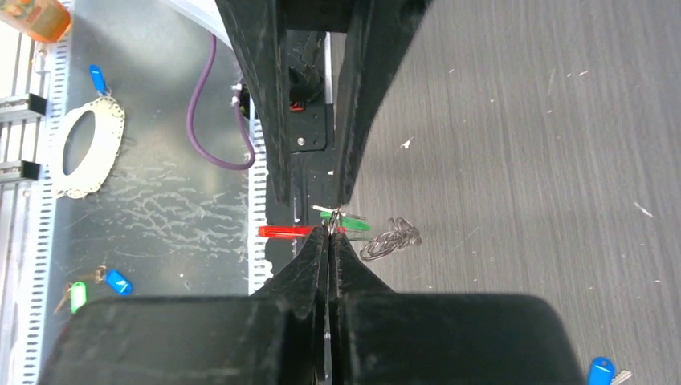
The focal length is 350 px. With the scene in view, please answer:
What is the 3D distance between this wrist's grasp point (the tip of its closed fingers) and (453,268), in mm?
335

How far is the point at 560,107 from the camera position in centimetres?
44.6

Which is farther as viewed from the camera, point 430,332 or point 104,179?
point 104,179

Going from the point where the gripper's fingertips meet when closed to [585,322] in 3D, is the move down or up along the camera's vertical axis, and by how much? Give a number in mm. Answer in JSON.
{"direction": "down", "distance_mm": 130}

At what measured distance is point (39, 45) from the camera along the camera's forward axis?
0.614m

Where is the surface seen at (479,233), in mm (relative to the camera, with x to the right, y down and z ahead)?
(181, 47, 440)

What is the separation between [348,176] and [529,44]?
0.462 m

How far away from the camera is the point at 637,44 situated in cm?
44.1

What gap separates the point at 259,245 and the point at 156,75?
332mm

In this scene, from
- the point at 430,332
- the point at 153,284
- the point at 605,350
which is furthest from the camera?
the point at 153,284

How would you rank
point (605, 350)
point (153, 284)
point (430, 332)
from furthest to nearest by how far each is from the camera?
point (153, 284)
point (605, 350)
point (430, 332)

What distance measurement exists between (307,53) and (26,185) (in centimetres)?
53.9

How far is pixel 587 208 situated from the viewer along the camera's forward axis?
0.422 metres

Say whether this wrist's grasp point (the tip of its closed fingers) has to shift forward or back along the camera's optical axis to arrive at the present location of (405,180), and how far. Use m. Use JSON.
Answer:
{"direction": "forward", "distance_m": 0.317}

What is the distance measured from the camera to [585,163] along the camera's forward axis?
1.412ft

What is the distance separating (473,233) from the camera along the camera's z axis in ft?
1.449

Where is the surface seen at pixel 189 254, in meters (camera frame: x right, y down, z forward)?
(-0.214, 0.084, 0.502)

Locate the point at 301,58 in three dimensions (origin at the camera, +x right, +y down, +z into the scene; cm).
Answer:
(-3.8, -15.3, 38.3)

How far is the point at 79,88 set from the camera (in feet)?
1.921

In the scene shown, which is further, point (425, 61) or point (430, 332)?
point (425, 61)

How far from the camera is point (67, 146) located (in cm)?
57.0

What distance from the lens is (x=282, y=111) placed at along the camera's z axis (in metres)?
0.118

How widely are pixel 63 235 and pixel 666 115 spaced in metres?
0.865

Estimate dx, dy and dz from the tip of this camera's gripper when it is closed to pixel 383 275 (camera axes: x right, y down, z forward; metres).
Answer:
(0.065, 0.085, 0.304)

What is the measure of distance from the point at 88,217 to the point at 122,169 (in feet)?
0.303

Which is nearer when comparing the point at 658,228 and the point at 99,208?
the point at 658,228
